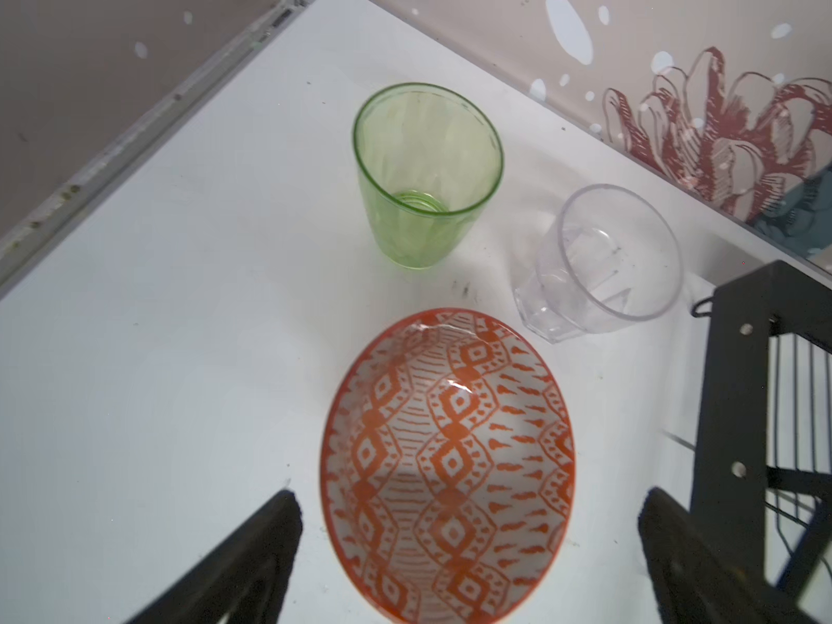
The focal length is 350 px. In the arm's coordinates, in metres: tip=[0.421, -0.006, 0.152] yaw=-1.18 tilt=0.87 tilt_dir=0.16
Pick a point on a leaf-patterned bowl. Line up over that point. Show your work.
Leaf-patterned bowl: at (447, 451)
Where the gripper would land: (416, 482)
Gap right in the image ≈ 0.016 m
Gap up in the image ≈ 0.014 m
Image right, in the arm's axes = (cos(yaw), sin(yaw)) = (cos(-1.18), sin(-1.18)) = (0.381, -0.925)
Image up, in the arm's axes = (-sin(yaw), cos(yaw)) = (0.925, 0.381)
Move = gap right × image right + gap up × image up = 0.016 × (0.381, -0.925) + 0.014 × (0.925, 0.381) = (0.019, -0.009) m
Goal = tip + move = (0.421, -0.006) + (0.019, -0.009) = (0.440, -0.015) m
Length of the move = √(0.019² + (-0.009)²) = 0.021 m
Lined up before the move (within 0.02 m)? 0.021 ≥ 0.02, so no
